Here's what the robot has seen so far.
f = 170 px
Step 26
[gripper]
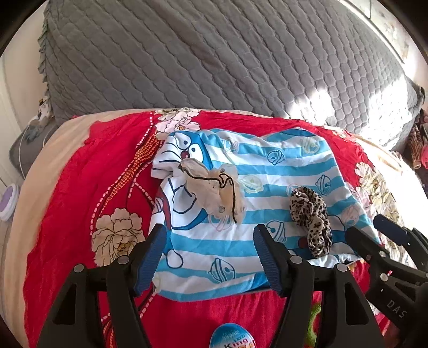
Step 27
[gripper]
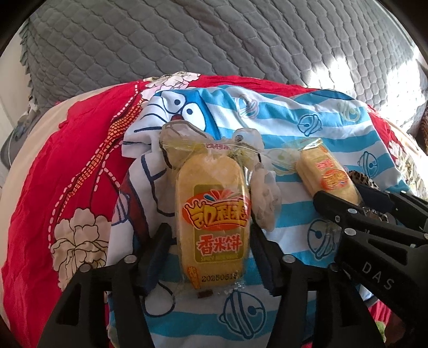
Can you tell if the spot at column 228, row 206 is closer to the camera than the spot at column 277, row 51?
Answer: Yes
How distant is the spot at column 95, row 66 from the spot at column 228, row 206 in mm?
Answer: 434
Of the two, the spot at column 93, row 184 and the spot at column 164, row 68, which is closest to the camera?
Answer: spot at column 93, row 184
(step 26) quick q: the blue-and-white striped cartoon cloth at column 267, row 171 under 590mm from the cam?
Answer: Yes
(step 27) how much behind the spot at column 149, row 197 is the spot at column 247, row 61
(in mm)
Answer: 231
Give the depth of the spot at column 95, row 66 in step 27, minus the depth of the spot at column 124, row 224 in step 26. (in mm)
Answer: 32
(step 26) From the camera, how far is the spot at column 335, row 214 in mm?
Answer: 189
